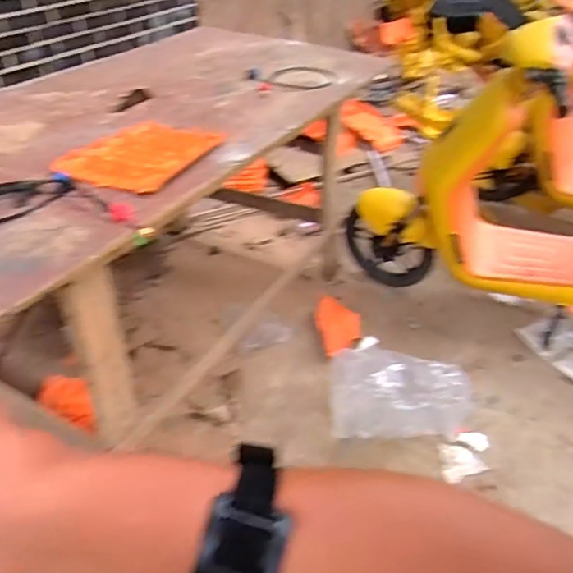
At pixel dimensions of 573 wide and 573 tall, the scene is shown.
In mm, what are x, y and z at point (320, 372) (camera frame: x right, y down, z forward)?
(120, 302, 1899)

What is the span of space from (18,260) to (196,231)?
1.549m

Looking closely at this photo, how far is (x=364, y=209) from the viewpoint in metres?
1.940

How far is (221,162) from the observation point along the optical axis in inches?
48.45

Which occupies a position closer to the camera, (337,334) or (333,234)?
(337,334)

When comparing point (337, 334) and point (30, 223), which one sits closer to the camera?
point (30, 223)

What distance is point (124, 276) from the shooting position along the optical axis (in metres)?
2.118

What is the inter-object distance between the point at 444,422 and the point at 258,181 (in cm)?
176.1

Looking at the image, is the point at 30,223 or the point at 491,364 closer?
the point at 30,223

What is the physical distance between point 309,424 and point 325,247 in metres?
0.747

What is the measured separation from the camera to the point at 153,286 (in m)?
2.153

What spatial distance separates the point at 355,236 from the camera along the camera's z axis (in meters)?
2.090

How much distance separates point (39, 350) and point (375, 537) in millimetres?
1831

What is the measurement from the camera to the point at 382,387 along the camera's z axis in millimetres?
1468

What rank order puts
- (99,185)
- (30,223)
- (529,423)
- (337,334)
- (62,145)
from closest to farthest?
(30,223) < (99,185) < (62,145) < (529,423) < (337,334)

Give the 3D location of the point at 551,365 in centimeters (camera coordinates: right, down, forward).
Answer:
(85.3, 25.5, 174.0)

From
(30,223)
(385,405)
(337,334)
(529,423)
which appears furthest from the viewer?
(337,334)

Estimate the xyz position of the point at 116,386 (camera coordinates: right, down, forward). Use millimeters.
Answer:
(-364, 214, 1160)

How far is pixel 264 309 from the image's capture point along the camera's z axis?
6.160 ft

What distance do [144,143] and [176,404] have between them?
75.3cm

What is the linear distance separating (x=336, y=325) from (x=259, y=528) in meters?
1.636

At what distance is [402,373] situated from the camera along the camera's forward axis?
4.750ft

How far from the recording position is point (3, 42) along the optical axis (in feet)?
7.034
